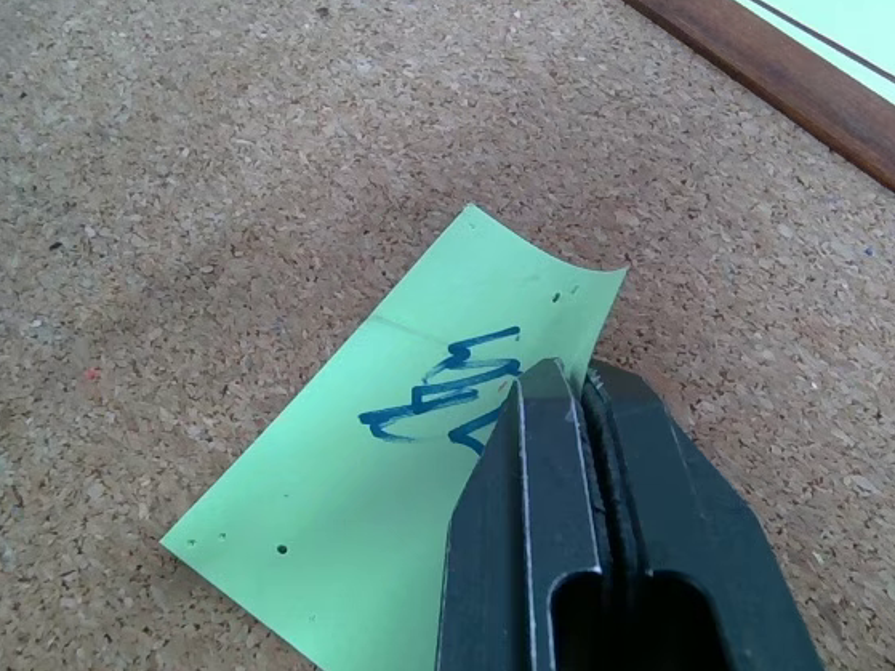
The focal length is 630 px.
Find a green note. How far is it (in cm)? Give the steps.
Position in the image: (407, 486)
Opposite edges: (289, 643), (483, 214)
Span in the image = √((483 - 289)² + (643 - 214)²) = 471 px
Physical span ≈ 8.0 cm
Distance = focal length × physical span / span in the image = 630 × 8.0 / 471 = 10.7 cm
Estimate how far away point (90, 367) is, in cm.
10.7
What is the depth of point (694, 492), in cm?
6.4
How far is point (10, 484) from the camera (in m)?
0.098
